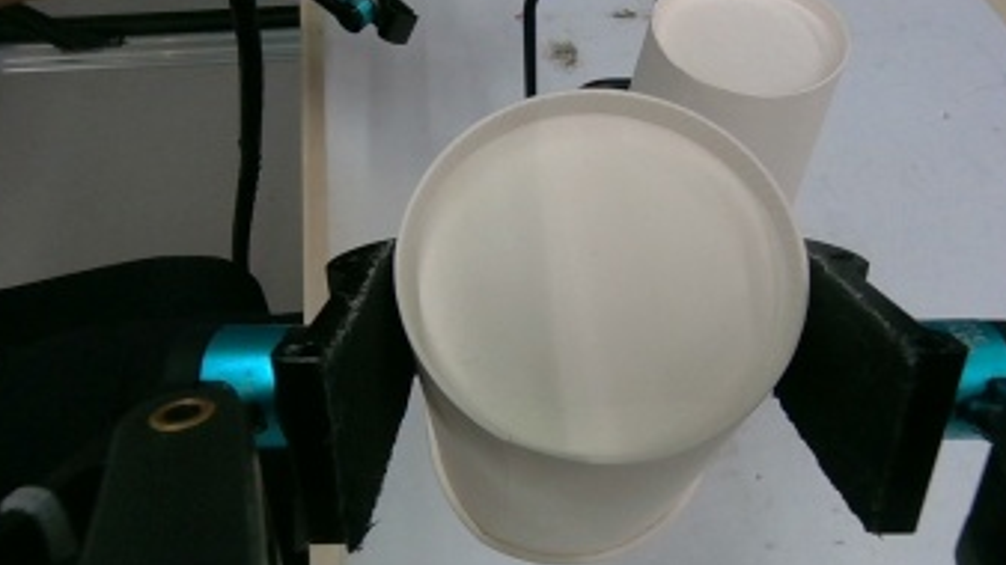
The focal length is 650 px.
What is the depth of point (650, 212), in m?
0.103
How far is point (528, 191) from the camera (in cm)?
10.4
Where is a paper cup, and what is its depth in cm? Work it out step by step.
Location: (602, 254)
Endpoints: (418, 363), (804, 273)
Span in the image = √((804 - 418)² + (363 - 273)²) = 396 px
Actual span ≈ 5.7 cm
Depth = focal length × actual span / span in the image = 650 × 5.7 / 396 = 9.4 cm
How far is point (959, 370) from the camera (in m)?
0.075
